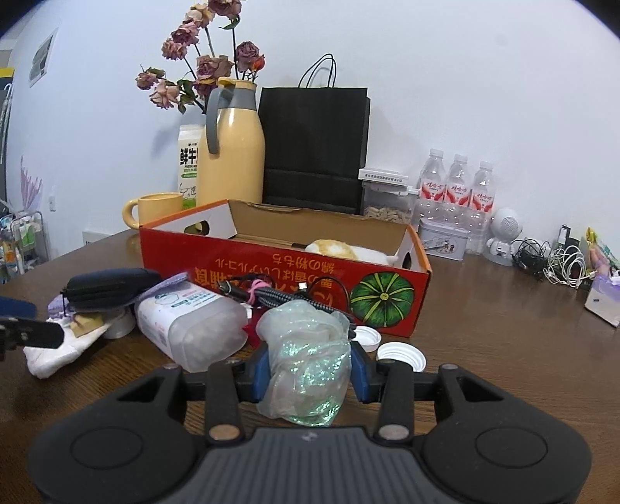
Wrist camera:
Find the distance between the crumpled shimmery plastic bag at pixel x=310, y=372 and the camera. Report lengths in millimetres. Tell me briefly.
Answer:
Maybe 122 mm.
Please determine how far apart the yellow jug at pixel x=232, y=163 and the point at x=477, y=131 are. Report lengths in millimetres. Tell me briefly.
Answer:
About 572 mm apart.
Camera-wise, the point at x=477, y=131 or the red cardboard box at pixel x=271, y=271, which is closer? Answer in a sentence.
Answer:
The red cardboard box at pixel x=271, y=271 is nearer.
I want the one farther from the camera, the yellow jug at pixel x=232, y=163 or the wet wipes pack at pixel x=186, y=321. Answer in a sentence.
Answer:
The yellow jug, it's more distant.
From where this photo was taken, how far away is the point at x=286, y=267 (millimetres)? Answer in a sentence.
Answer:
I'd estimate 270 mm.
